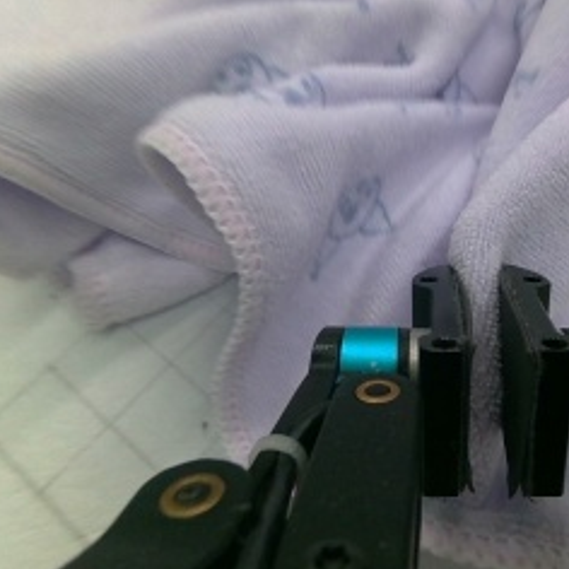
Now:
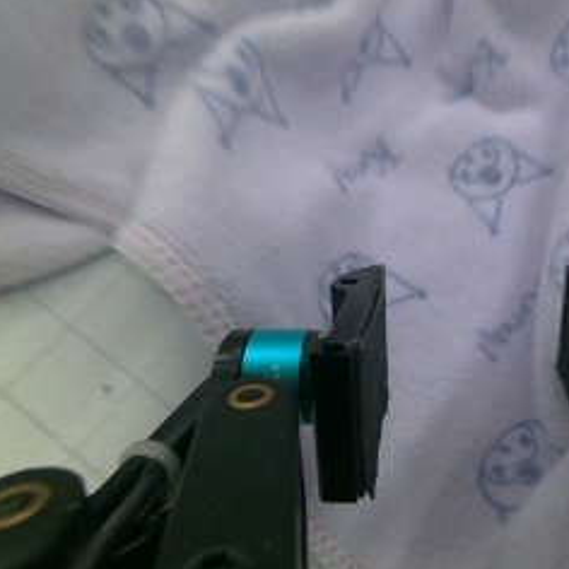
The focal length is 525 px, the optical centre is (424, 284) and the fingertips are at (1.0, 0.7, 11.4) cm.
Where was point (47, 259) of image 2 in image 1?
[152, 298]
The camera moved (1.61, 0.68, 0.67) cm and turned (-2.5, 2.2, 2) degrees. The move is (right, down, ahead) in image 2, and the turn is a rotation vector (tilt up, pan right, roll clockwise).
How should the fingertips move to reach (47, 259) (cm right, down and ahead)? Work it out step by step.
In image 1: (152, 298)
Lens distortion: small
Without the rotation = (152, 298) rotated by (2.5, -2.2, -2) degrees = (126, 285)
Shift in x = 126 - 47 = 79 px
Pixels from centre = 126 - 424 = -298 px
Depth = (focal length * move right - pixels from centre * move ahead) / shift = (525 * 1.61 - (-298) * 0.67) / 79 = (845.25 - (-199.66)) / 79 = 1044.91 / 79 = 13.2 cm
Right of the camera = (x - centre x) * depth / focal length = (47 - 424) * 13.2 / 525 = -9.5 cm
Down from the camera = (y - centre y) * depth / focal length = (259 - 284) * 13.2 / 525 = -0.6 cm
From the fingertips = (right, down, depth) - fingertips = (-9.5, -0.6, 13.2) - (1.0, 0.7, 11.4) = (-10.5, -1.3, 1.8) cm
Would closing now pinch that exact spot? no
